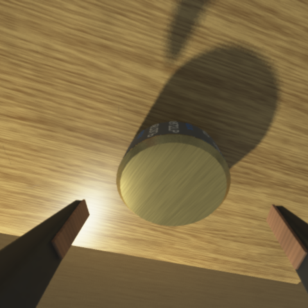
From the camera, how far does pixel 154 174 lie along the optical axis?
11.5 cm

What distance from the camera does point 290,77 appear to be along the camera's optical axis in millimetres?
107

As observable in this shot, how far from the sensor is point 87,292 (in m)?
1.997

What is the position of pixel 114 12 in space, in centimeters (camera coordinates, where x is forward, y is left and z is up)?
(10.3, 2.3, 8.6)

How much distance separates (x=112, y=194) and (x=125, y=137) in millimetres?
67

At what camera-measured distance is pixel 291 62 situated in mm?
103

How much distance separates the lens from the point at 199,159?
0.106 metres

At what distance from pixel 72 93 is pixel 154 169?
0.083 metres

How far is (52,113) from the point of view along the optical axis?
0.139m

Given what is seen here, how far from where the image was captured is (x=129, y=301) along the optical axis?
2.052m

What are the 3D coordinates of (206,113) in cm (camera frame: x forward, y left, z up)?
(12.5, -4.2, 3.2)

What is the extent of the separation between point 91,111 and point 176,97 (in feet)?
0.219

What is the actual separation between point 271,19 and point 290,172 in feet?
0.405

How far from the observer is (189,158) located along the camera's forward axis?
0.106m

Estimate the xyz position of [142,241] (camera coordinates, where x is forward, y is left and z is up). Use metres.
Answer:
(0.208, 0.013, -0.108)

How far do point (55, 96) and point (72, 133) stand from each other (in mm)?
29

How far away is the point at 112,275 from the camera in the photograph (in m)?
1.780
